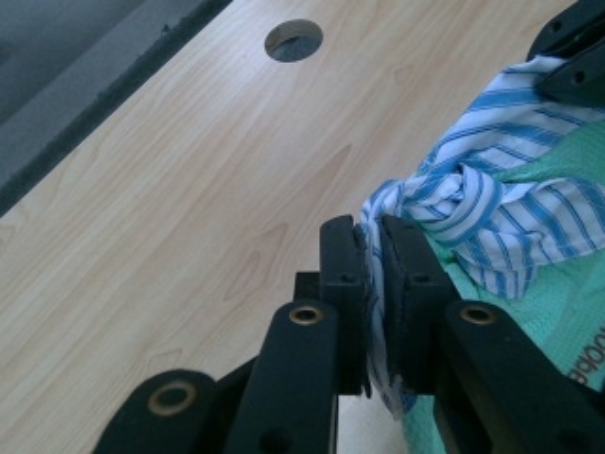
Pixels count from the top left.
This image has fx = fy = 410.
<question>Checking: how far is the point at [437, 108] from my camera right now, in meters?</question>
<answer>0.28 m.</answer>
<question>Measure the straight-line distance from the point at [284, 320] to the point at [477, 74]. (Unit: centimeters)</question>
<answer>28 cm.</answer>
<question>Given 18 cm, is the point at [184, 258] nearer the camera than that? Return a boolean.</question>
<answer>False</answer>
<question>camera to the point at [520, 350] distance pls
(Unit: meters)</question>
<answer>0.06 m.</answer>
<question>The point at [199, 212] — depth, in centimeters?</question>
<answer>28 cm.</answer>
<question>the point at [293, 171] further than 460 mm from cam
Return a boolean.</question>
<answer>False</answer>
